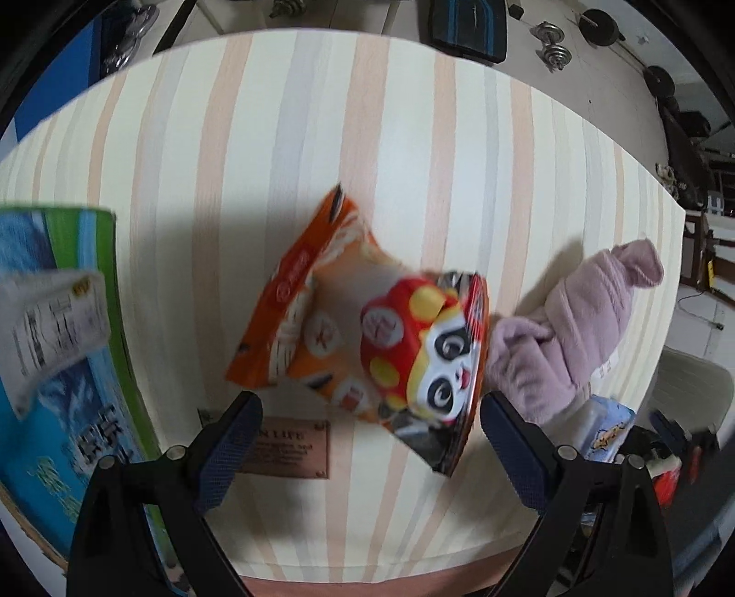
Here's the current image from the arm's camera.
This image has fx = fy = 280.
Q1. What's the distance to the brown plaque seen at (290,450) from the camera position? Round it.
A1. Maybe 14 centimetres.

Q2. What's the distance to the rolled pink towel seen at (579,331) from the camera position? Round it.
A2. Maybe 10 centimetres.

Q3. What's the distance to the spot at pixel (407,124) from the camera position? Round it.
A3. Maybe 10 centimetres.

Q4. What's the distance to the spot at pixel (597,297) from the camera position? Round it.
A4. Maybe 10 centimetres.

